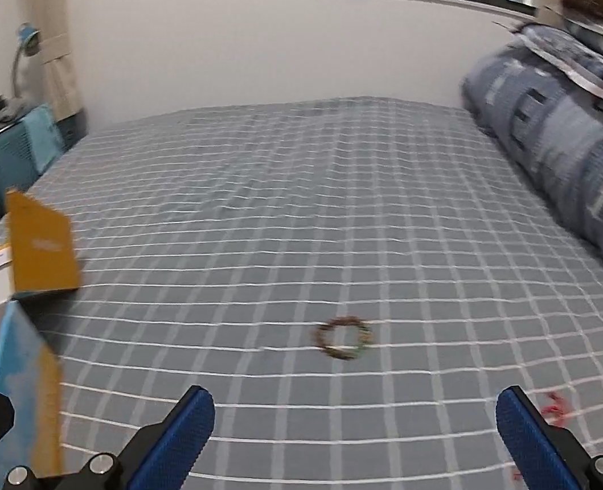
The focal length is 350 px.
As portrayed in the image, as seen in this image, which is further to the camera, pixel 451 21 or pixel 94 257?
pixel 451 21

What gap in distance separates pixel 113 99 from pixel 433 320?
1349mm

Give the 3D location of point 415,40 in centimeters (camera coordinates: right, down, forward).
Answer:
(32.3, -66.2, 93.1)

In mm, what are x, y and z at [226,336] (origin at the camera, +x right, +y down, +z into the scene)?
(-87, 101, 384)

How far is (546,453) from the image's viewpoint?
0.060 m

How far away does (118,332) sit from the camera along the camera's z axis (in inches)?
15.70

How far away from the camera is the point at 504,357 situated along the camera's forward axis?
31.4 cm

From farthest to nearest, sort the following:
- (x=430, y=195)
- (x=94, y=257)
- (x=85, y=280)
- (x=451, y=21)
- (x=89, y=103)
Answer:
(x=89, y=103), (x=451, y=21), (x=430, y=195), (x=94, y=257), (x=85, y=280)

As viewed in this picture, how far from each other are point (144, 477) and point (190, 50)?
1260 mm

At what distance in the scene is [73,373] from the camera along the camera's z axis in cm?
34.1

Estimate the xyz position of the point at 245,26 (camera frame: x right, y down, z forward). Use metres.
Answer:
(-0.210, -0.714, 0.975)

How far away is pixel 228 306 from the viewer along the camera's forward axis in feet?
1.403

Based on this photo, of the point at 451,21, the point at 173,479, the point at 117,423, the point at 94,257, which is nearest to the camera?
the point at 173,479

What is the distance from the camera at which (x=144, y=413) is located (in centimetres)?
29.7

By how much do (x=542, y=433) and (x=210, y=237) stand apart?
0.555 m

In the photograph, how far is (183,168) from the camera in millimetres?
857

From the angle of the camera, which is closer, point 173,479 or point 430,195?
point 173,479

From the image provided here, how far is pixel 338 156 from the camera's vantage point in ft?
2.686

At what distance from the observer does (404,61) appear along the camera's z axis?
3.218 feet

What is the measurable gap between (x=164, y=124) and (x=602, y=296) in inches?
48.83

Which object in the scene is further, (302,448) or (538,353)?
(538,353)

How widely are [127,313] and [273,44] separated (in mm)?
941

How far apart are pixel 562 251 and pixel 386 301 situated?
349mm
